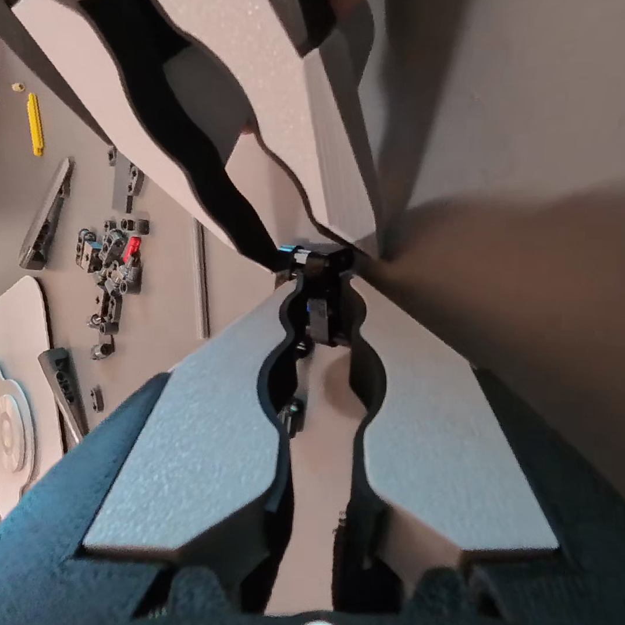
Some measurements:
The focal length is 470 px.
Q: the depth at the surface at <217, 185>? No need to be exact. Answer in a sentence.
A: The distance from the camera to the surface at <217, 185> is 15 centimeters.
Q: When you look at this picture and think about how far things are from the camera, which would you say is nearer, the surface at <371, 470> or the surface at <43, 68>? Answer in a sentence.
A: Of the surface at <371, 470> and the surface at <43, 68>, the lower depth value goes to the surface at <371, 470>.
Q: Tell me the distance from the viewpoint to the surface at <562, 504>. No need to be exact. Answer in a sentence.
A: The picture puts the surface at <562, 504> at a depth of 7 centimeters.
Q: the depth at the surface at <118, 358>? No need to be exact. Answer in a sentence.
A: Measured from the camera, the surface at <118, 358> is 27 centimeters away.
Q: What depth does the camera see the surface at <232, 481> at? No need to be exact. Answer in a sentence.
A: The surface at <232, 481> sits 7 centimeters from the camera.
